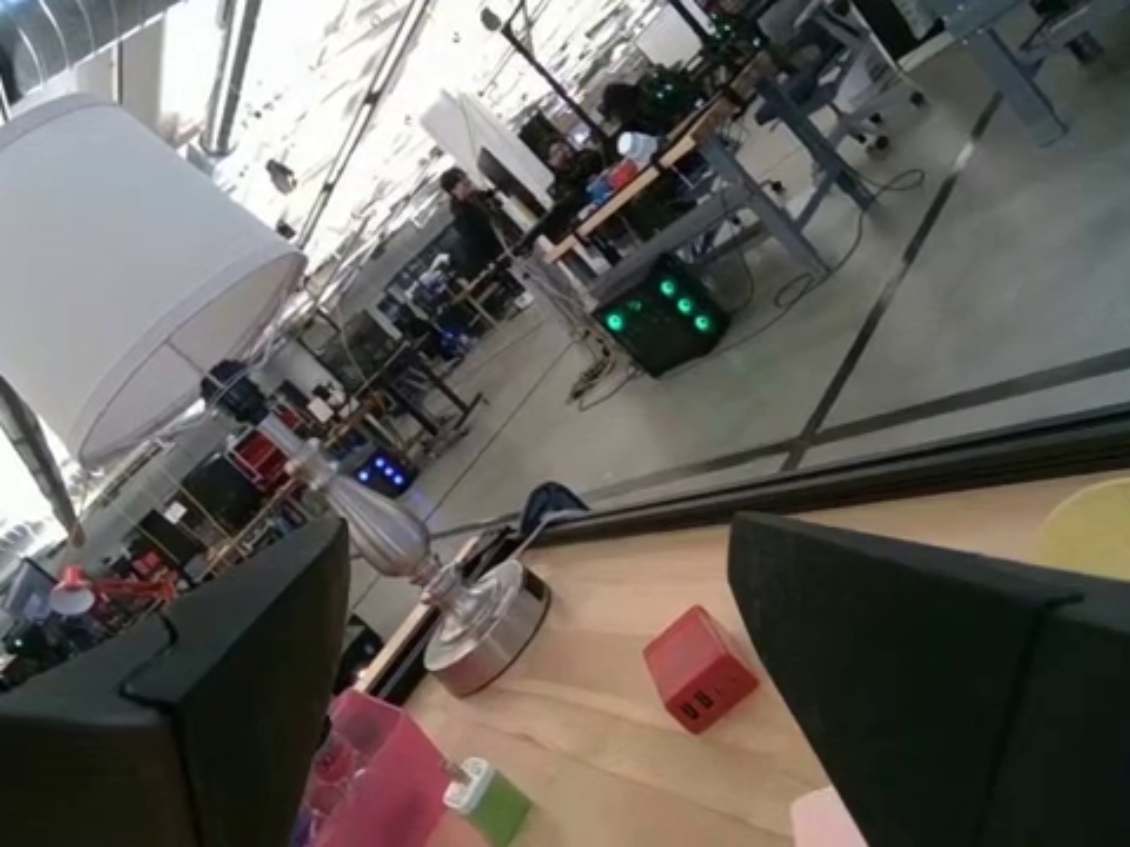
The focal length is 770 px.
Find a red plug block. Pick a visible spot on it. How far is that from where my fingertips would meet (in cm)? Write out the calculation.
Where the fingertips would meet: pixel (554, 550), depth ≈ 10.9 cm
Red plug block: pixel (702, 681), depth ≈ 39.3 cm
Ahead = object depth − fingertip depth = 39.3 − 10.9 = 28.4 cm
Right of the fingertips ≈ 10.4 cm
Down from the fingertips ≈ 11.6 cm
Straight-line distance = √(ahead² + right² + down²) = √(28.4² + 10.4² + 11.6²) = 32.4 cm
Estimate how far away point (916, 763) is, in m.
0.071
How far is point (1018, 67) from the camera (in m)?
2.561
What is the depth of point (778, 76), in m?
3.086
